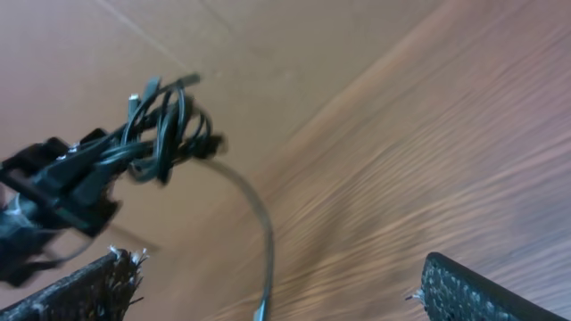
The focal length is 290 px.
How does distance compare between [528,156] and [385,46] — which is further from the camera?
[385,46]

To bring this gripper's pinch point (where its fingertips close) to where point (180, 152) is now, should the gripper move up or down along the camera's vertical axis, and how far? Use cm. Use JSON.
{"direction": "up", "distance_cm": 4.0}

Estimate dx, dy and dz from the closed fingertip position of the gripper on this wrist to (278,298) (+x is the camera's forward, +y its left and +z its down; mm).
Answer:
(311, 6, 161)

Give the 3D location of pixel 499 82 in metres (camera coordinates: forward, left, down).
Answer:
(0.321, -0.242, -0.086)

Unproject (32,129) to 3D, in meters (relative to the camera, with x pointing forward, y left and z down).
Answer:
(0.776, 0.679, -0.080)

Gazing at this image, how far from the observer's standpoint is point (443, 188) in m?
0.300

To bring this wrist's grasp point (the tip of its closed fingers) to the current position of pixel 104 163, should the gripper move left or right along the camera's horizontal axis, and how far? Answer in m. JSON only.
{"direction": "left", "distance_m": 0.166}

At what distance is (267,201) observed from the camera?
1.985 ft

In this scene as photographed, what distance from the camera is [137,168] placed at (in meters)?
0.268

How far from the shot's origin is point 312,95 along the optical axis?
2.133 ft

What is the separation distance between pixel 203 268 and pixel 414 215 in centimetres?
51.5

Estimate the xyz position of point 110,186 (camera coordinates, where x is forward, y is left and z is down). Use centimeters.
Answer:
(27.7, 16.6, 2.7)

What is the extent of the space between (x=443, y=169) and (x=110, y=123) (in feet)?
2.509

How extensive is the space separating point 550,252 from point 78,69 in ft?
2.774

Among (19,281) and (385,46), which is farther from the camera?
(385,46)

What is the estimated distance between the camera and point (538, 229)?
21.9cm

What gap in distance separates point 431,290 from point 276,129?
638 millimetres

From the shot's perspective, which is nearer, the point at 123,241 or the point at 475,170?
the point at 475,170

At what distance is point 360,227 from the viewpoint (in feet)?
1.180

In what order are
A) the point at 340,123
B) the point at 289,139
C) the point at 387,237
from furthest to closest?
the point at 289,139 → the point at 340,123 → the point at 387,237

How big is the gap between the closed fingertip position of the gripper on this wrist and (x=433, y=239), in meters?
0.238

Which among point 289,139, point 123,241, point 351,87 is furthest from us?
point 123,241

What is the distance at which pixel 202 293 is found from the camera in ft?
1.952

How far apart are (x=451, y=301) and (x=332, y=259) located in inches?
11.89

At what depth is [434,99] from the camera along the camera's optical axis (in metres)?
0.387

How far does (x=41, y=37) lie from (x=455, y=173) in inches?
32.13

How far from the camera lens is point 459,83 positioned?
0.368 meters
